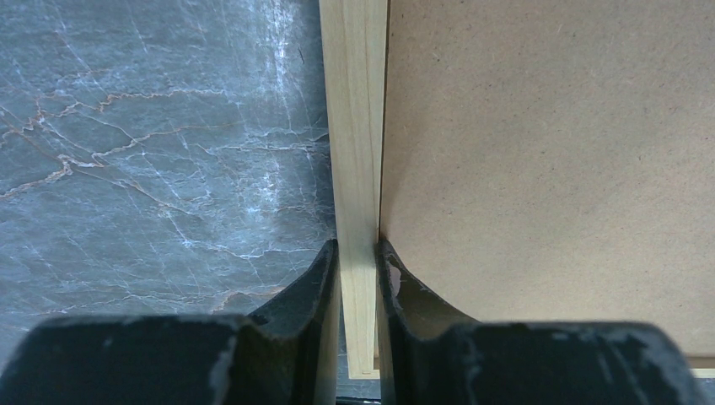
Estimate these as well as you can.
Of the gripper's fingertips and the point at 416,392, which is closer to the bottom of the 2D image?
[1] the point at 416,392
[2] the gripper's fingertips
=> [1] the point at 416,392
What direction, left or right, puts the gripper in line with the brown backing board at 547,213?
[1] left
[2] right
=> [2] right
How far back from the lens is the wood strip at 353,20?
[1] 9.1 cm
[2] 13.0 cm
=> [1] 9.1 cm
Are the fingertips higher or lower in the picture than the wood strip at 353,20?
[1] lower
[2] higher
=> [1] lower
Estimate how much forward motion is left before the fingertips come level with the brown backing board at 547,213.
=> 0.7 cm
